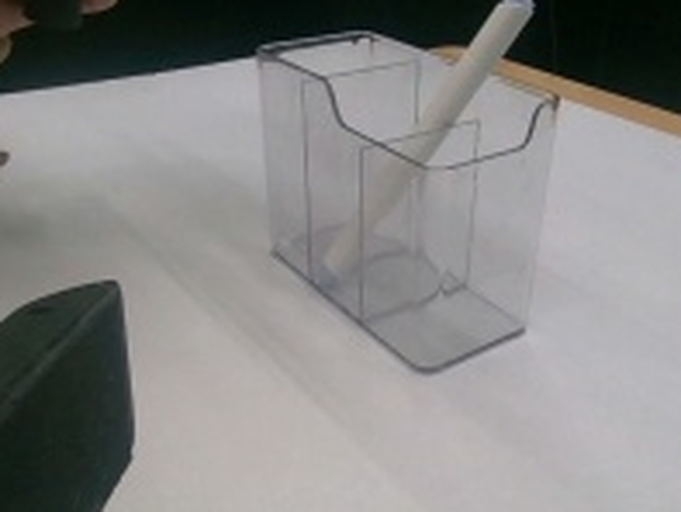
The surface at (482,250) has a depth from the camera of 0.277 metres.
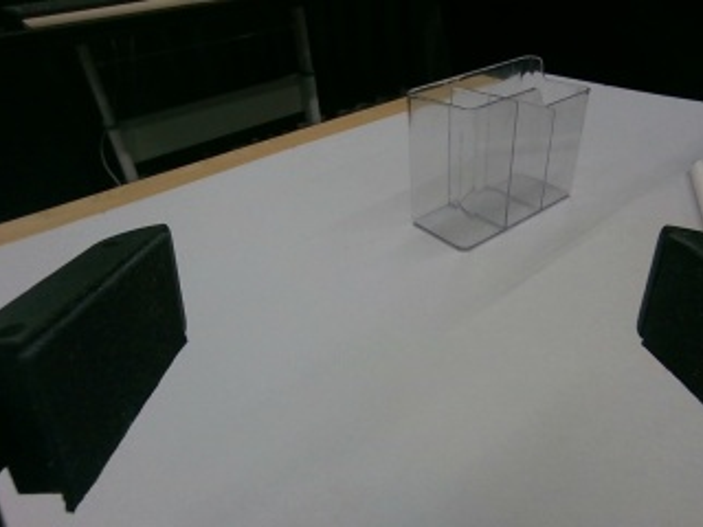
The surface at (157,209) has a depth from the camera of 0.451 metres.
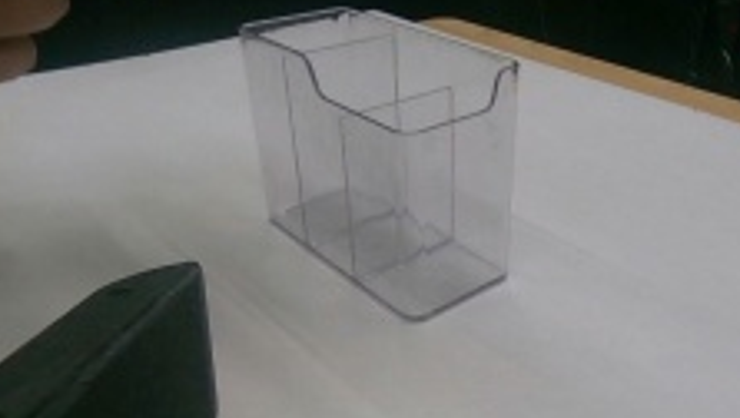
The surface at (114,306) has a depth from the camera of 0.083 metres.
